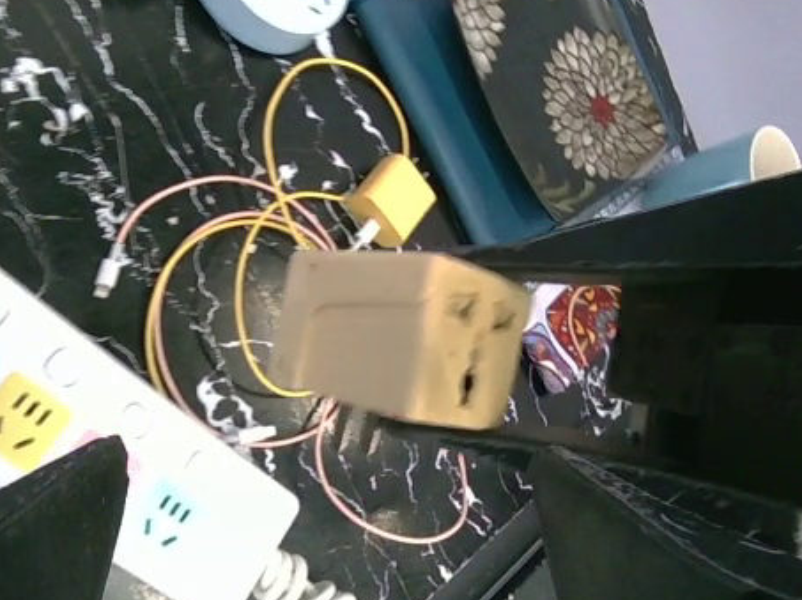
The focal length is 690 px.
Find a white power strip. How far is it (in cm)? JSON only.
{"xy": [2, 386], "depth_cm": 30.7}
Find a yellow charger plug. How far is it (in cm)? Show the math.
Location: (395, 197)
Edge pixels: (358, 236), (420, 174)
Apparent size = sqrt((420 - 358)^2 + (236 - 174)^2) = 88 px
Actual size: about 5.8 cm
Depth = focal length * actual size / apparent size = 690 * 5.8 / 88 = 45.5 cm
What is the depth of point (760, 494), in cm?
17.0
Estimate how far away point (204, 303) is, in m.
0.393
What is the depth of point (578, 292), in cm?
55.6
